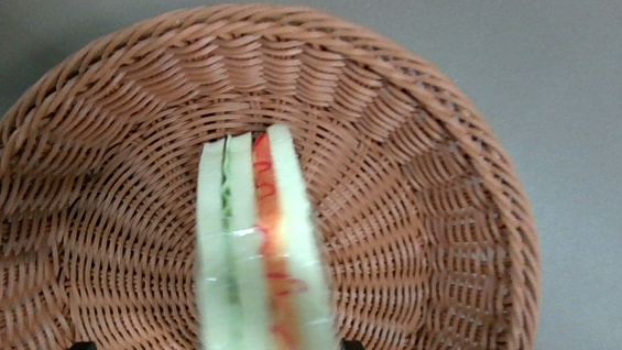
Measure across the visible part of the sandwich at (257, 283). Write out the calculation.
Actual size ≈ 5.5 cm
Opposite edges: (196, 288), (329, 279)
Size in the image = √((329 - 196)² + (288 - 279)²) = 133 px
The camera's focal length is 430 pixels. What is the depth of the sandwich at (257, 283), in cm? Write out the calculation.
Depth = focal length × actual size / size in the image = 430 × 5.5 / 133 = 17.8 cm
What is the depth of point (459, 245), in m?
0.234
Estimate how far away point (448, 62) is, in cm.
25.4
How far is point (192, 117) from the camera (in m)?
0.235
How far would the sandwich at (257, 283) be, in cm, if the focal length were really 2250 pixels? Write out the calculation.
Depth = focal length × actual size / size in the image = 2250 × 5.5 / 133 = 93.0 cm
